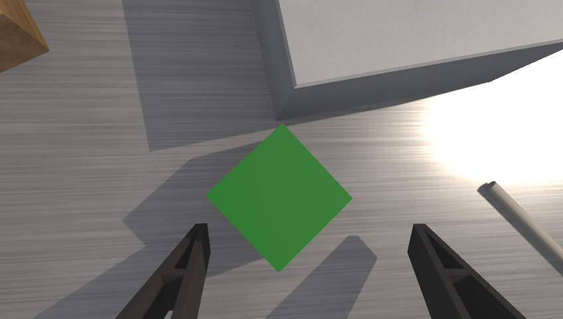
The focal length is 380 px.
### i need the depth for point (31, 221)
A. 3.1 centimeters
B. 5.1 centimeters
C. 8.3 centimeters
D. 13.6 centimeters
D

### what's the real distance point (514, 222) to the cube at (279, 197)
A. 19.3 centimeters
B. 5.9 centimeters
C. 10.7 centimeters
C

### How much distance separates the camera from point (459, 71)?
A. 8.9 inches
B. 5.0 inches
B

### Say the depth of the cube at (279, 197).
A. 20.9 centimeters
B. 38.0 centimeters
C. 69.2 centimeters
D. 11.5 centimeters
D

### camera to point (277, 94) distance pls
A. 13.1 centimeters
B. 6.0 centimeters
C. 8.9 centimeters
A

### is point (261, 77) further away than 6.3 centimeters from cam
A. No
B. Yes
B

